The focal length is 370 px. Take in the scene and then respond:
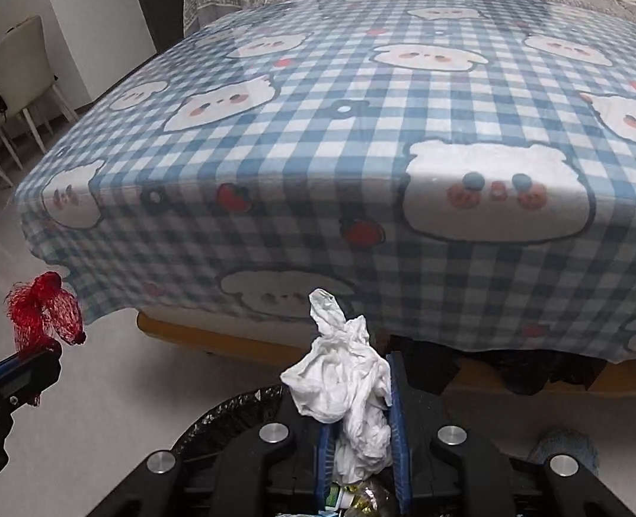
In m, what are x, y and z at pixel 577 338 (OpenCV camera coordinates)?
(0.207, 0.064, 0.234)

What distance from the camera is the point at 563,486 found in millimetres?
47

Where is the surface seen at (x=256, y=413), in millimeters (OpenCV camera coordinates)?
(-64, 153, 339)

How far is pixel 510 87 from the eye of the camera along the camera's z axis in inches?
8.74

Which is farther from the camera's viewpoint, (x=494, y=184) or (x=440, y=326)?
(x=440, y=326)

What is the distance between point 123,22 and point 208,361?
9.551ft

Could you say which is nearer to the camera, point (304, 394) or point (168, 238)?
point (304, 394)

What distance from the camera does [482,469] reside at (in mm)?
57

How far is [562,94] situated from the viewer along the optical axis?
0.686 ft

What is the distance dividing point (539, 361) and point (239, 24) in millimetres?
684

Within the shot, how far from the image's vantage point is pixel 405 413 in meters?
0.080

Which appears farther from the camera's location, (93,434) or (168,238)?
(93,434)

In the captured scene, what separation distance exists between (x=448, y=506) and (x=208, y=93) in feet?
1.152

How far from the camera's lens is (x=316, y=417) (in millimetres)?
83

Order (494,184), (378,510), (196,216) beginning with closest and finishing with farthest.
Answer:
(494,184) → (196,216) → (378,510)

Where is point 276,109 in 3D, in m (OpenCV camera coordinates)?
(-0.033, -0.108, 0.252)

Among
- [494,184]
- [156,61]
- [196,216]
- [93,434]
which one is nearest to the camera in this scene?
[494,184]

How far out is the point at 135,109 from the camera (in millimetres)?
347

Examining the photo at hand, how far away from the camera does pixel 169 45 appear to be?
2.733m

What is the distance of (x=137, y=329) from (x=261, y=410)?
559 millimetres

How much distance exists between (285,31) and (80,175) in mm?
317

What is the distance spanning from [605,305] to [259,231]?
244 millimetres

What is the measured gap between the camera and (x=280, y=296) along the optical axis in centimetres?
29.7
